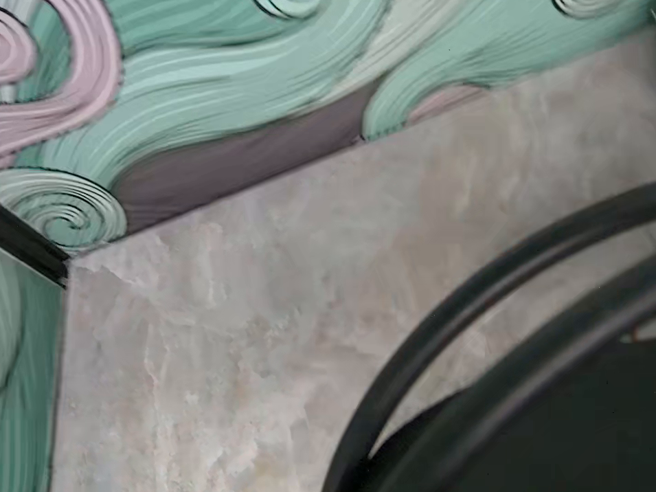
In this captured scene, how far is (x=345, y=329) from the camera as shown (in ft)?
1.500

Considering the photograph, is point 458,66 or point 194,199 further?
point 194,199

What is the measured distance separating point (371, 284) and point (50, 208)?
421mm

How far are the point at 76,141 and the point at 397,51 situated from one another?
0.368 metres

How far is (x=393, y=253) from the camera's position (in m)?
0.485

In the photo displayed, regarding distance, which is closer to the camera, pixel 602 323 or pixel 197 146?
pixel 602 323

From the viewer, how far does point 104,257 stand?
60.5 cm

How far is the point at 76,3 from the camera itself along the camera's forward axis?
1.410 feet

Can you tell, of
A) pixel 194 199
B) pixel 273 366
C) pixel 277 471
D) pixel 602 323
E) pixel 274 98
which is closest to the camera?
pixel 602 323

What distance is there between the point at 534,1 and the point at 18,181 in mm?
607

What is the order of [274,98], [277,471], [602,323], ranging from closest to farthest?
[602,323] < [277,471] < [274,98]

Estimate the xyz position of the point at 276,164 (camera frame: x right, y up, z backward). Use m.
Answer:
(-0.067, 0.094, -0.604)

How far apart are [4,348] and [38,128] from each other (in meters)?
0.242

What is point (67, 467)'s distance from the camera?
0.465m

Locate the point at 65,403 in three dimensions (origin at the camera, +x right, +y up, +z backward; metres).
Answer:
(-0.299, -0.169, -0.507)

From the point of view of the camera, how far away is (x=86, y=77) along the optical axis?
0.479 m

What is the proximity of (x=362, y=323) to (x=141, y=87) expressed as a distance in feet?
1.069

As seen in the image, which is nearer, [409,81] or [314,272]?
[314,272]

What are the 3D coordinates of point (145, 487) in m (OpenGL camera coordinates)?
(-0.180, -0.222, -0.432)

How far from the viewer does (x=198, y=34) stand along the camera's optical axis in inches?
18.56

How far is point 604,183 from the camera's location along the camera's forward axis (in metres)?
0.458

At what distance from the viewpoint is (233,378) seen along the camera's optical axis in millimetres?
465

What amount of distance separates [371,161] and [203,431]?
0.334 metres
